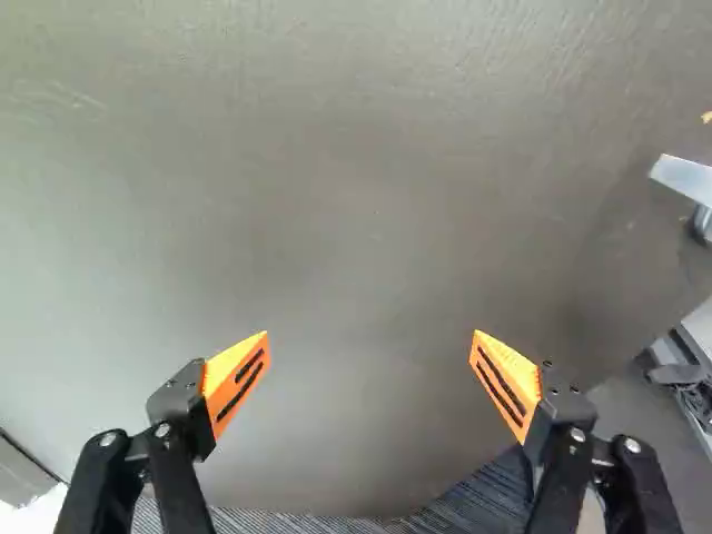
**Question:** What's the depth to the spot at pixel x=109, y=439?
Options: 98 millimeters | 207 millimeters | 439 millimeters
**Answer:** 98 millimeters

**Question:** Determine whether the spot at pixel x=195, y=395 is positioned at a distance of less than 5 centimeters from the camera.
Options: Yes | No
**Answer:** No

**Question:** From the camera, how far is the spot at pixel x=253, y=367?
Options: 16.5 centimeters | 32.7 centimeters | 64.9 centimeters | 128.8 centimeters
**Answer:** 16.5 centimeters

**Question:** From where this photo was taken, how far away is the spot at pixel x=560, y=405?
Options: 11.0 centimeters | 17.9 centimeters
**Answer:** 11.0 centimeters

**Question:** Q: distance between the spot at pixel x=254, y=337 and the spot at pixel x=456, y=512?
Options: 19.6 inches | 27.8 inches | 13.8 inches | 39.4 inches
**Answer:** 39.4 inches

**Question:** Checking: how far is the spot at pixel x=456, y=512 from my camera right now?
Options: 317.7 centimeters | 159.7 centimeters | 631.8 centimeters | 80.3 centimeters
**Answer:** 80.3 centimeters

